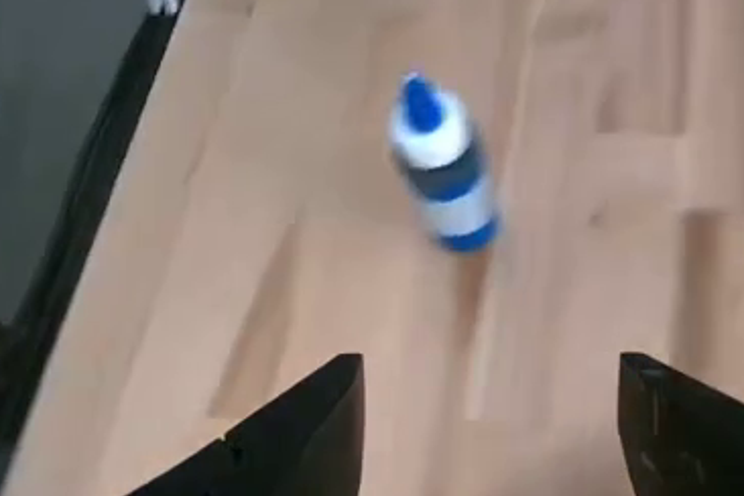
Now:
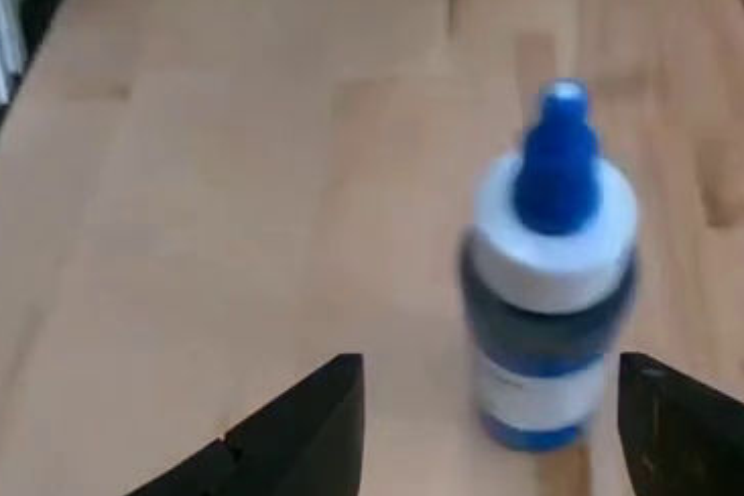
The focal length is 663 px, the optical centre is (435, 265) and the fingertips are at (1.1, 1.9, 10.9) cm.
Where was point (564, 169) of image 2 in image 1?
[422, 109]
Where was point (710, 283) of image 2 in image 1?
[588, 166]
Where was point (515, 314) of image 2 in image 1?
[418, 169]
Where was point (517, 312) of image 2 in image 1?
[421, 170]
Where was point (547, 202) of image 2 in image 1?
[419, 118]
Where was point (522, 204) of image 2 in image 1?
[410, 119]
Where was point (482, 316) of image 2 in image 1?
[407, 169]
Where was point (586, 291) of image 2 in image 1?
[446, 156]
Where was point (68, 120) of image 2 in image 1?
[214, 29]
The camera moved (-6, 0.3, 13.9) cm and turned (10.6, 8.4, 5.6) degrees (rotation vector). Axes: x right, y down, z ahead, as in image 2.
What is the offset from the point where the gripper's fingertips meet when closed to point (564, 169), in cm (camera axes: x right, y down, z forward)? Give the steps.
In image 1: (422, 109)
Lens distortion: small
With the camera's turn undone = (422, 109) rotated by (-10.6, -8.4, -5.6) degrees = (316, 240)
Disparity in x = 316 - 564 = -248 px
Pixels from centre = 316 - 435 = -119 px
Depth = (focal length × move right - pixels from centre × move ahead) / disparity = (663 × (-6) - (-119) × 13.9) / (-248) = (-3978 - (-1654.1)) / (-248) = -2323.9 / (-248) = 9.4 cm
Right of the camera = (x - centre x) × depth / focal length = (564 - 435) × 9.4 / 663 = 1.8 cm
Down from the camera = (y - centre y) × depth / focal length = (169 - 265) × 9.4 / 663 = -1.4 cm
From the fingertips = (right, down, depth) - fingertips = (1.8, -1.4, 9.4) - (1.1, 1.9, 10.9) = (0.7, -3.3, -1.5) cm
Between the fingers? no
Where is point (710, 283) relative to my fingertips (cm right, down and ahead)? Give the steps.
In image 1: (588, 166)
Lens distortion: small
With the camera's turn undone = (588, 166) rotated by (-10.6, -8.4, -5.6) degrees = (483, 281)
Disparity in x = 483 - 710 = -227 px
Pixels from centre = 483 - 435 = 48 px
Depth = (focal length × move right - pixels from centre × move ahead) / disparity = (663 × (-6) - 48 × 13.9) / (-227) = (-3978 - 667.2) / (-227) = -4645.2 / (-227) = 20.5 cm
Right of the camera = (x - centre x) × depth / focal length = (710 - 435) × 20.5 / 663 = 8.5 cm
Down from the camera = (y - centre y) × depth / focal length = (283 - 265) × 20.5 / 663 = 0.6 cm
From the fingertips = (right, down, depth) - fingertips = (8.5, 0.6, 20.5) - (1.1, 1.9, 10.9) = (7.4, -1.3, 9.6) cm
Between the fingers? no
